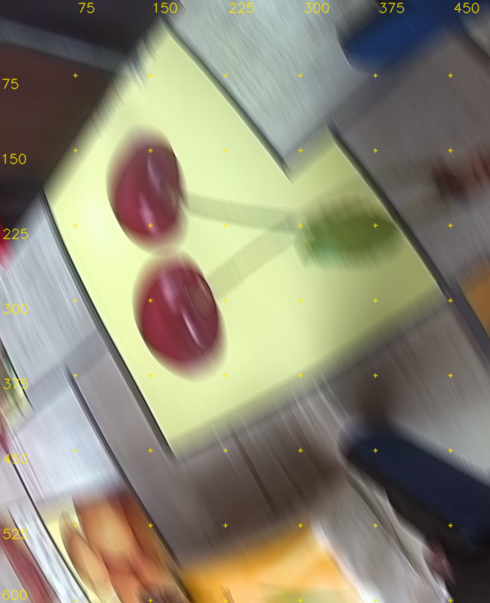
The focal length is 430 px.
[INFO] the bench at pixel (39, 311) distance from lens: 8 in
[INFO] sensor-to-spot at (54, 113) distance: 11 in
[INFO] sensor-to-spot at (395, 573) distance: 4 in
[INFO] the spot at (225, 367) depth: 6 in
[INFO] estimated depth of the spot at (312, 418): 5 in
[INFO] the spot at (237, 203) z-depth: 5 in
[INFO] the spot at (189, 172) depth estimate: 5 in
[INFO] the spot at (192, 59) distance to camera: 5 in
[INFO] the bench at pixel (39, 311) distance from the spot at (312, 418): 6 in
